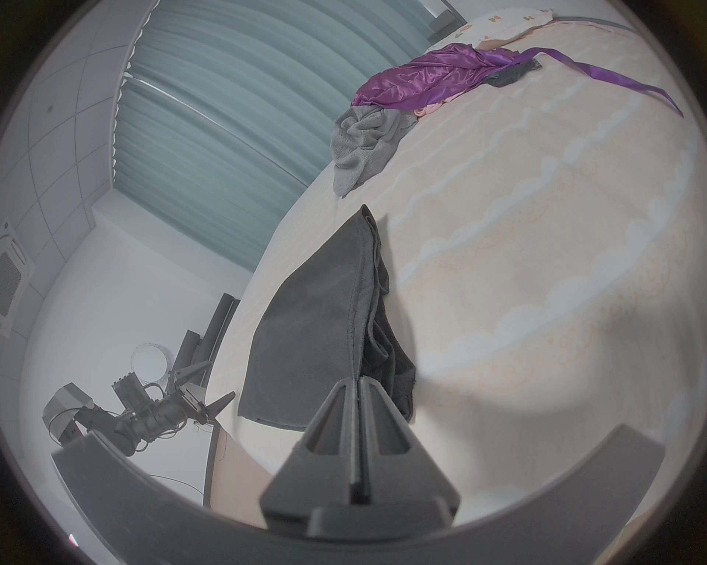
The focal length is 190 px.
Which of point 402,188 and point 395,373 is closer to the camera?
point 395,373

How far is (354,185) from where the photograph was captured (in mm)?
370

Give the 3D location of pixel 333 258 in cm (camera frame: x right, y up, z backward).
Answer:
(-2.2, 2.8, -21.5)

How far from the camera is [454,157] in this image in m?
0.168

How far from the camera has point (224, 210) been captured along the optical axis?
178.0 centimetres

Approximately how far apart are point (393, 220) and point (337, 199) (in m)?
0.268

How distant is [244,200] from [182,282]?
4.502 ft

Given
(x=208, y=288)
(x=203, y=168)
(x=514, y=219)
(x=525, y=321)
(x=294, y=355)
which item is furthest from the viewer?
(x=208, y=288)

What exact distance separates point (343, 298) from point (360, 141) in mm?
307

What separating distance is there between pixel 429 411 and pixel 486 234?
11.2 cm

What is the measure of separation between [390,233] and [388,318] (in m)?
0.095

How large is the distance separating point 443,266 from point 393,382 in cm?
8.2

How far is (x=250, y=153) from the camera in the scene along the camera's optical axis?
133.5cm

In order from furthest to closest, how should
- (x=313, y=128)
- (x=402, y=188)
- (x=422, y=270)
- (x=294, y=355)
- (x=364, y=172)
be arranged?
(x=313, y=128) > (x=364, y=172) > (x=402, y=188) > (x=294, y=355) > (x=422, y=270)

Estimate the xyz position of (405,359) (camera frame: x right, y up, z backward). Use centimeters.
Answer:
(3.1, -4.5, -10.6)

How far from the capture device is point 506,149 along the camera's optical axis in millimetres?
117

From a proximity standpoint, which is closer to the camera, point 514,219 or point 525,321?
point 525,321

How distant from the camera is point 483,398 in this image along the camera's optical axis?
0.227 feet

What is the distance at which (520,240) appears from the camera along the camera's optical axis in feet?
0.286

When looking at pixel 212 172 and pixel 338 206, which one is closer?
pixel 338 206

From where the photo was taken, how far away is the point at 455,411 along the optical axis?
75 mm

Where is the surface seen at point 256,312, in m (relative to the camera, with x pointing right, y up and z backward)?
(-0.288, -0.087, -0.527)

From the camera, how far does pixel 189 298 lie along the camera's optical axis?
6.325 ft
